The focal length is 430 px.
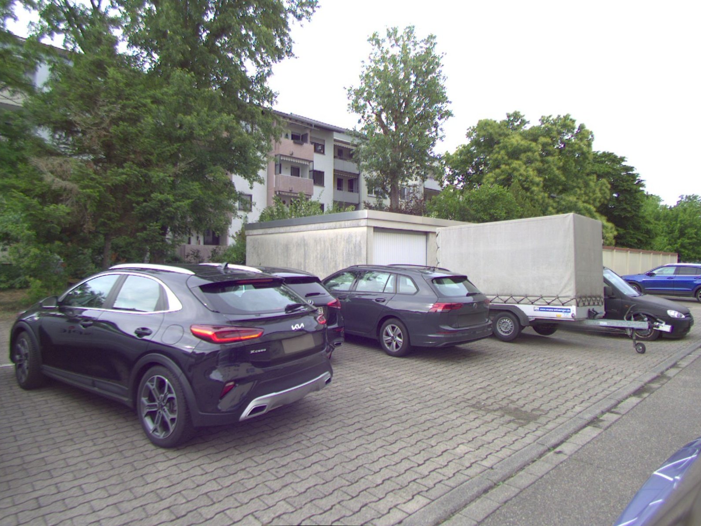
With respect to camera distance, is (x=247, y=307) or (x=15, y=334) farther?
(x=15, y=334)

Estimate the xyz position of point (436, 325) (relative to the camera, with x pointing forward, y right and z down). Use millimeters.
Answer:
(6873, 1316, 936)

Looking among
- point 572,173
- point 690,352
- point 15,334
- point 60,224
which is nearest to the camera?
point 15,334

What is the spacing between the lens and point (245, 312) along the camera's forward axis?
13.2ft

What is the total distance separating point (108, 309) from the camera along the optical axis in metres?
4.06

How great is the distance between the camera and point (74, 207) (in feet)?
36.0

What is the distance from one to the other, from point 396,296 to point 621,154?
41.1 metres

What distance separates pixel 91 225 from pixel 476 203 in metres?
21.4

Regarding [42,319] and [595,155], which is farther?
[595,155]

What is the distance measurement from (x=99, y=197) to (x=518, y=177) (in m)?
27.8

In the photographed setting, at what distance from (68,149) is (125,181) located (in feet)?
5.56

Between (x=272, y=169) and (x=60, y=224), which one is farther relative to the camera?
(x=272, y=169)

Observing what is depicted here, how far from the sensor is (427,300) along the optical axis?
7.01 m

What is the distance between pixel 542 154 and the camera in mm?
34129

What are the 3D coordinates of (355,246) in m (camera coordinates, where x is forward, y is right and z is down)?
(11.21, 0.13, -0.42)

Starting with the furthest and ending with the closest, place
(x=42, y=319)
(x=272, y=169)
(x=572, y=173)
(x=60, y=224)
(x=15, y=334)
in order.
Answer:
(x=572, y=173) > (x=272, y=169) > (x=60, y=224) > (x=15, y=334) > (x=42, y=319)

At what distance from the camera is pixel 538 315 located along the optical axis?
30.6 feet

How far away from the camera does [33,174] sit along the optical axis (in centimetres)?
1153

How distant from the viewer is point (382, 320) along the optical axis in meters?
7.65

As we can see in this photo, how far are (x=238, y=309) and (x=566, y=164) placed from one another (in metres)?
42.2

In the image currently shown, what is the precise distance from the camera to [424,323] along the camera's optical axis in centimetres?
697

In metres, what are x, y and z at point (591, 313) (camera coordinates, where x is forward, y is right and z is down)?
(8.70, 4.59, 0.92)

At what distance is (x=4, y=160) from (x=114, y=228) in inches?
258
